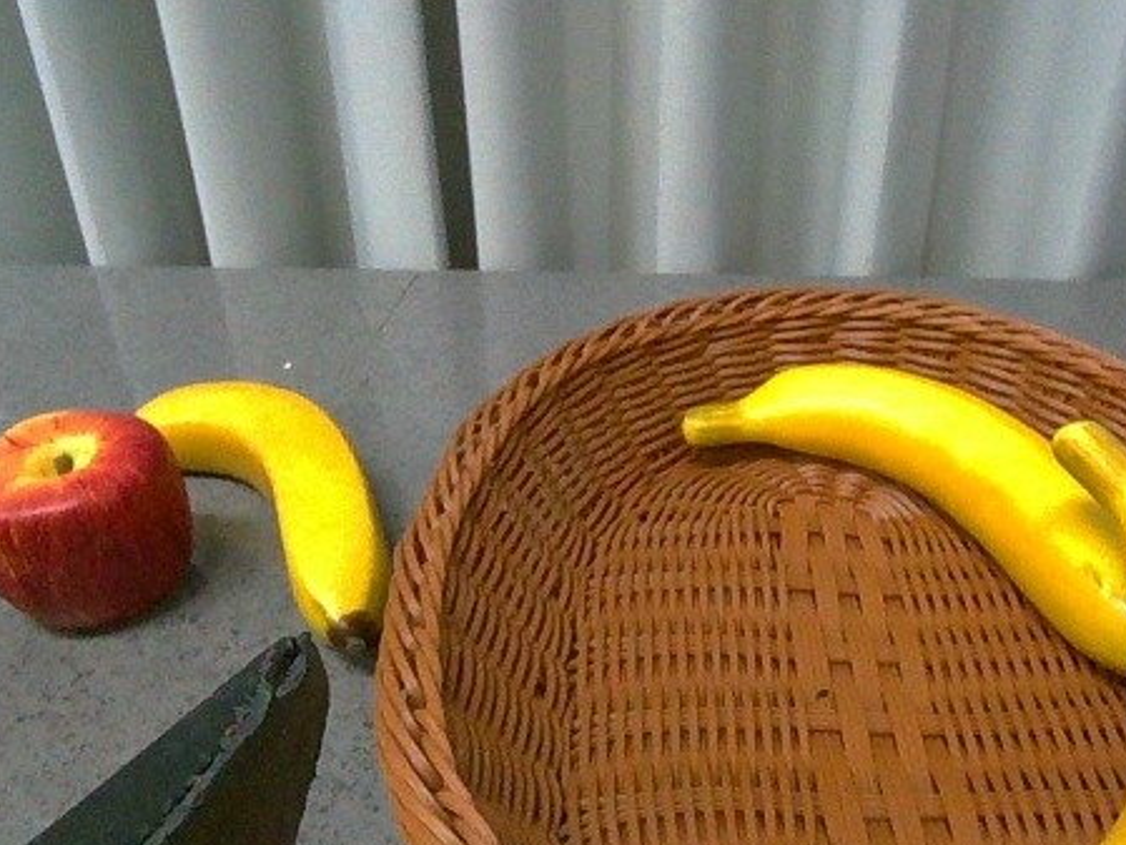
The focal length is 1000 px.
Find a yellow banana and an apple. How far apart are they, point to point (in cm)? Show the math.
Yellow banana: at (914, 430), depth ~ 36.3 cm
Apple: at (73, 500), depth ~ 31.1 cm
Offset in the image plane ~ 27.9 cm
Depth offset = 36.3 - 31.1 = 5.2 cm
Total distance = sqrt(offset in the image plane**2 + depth offset**2) = sqrt(27.9**2 + 5.2**2) = 28.4 cm
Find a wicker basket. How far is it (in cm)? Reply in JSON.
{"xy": [736, 745], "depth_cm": 27.6}
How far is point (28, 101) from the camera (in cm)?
60.7
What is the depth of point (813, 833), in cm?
25.2
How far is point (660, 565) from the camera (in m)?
0.348
